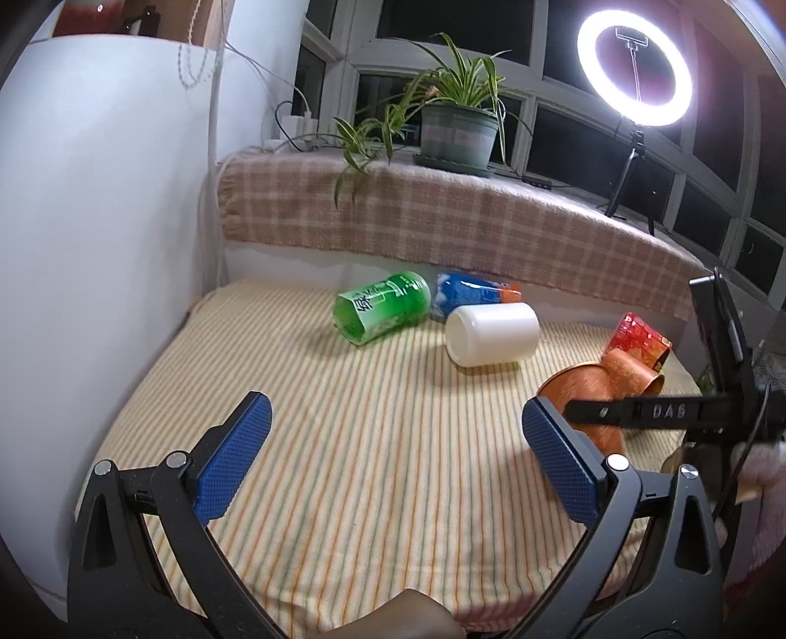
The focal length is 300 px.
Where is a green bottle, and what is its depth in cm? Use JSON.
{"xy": [369, 311], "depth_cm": 33.9}
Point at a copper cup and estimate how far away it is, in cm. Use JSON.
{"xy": [634, 378], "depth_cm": 27.7}
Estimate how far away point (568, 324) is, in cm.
47.5
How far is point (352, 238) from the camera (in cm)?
43.3
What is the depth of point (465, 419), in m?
0.285
